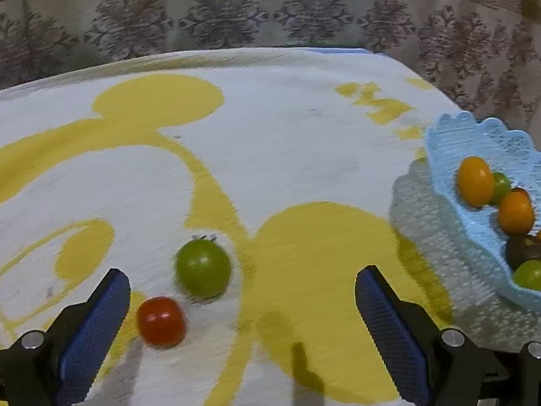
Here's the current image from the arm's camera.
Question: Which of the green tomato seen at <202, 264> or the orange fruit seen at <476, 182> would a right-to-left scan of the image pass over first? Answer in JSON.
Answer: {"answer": "the orange fruit"}

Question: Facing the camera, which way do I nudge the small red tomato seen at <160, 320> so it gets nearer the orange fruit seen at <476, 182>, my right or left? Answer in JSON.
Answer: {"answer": "left"}

